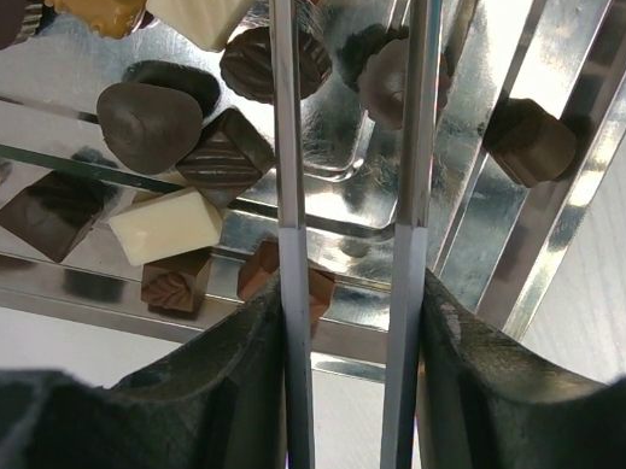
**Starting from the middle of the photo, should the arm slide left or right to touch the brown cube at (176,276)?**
Left.

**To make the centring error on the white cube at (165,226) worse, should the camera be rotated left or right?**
Right.

